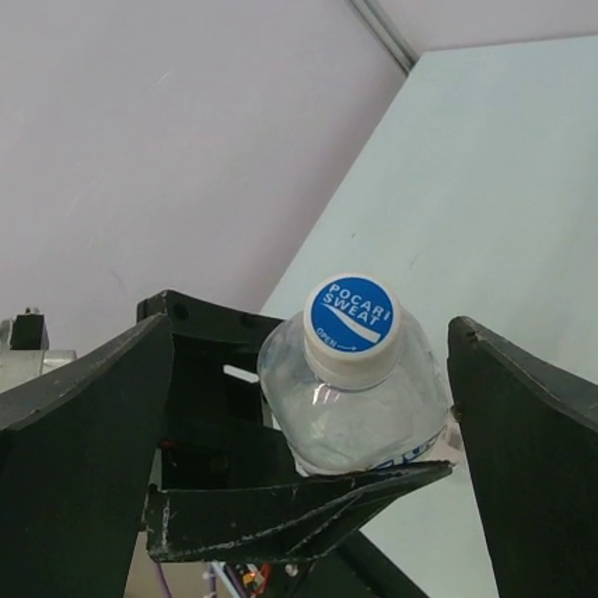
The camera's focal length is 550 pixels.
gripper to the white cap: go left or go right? right
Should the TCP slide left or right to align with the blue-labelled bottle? right
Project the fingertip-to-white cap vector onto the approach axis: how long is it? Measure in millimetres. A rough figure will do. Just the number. 8
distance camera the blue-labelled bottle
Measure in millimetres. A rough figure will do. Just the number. 168
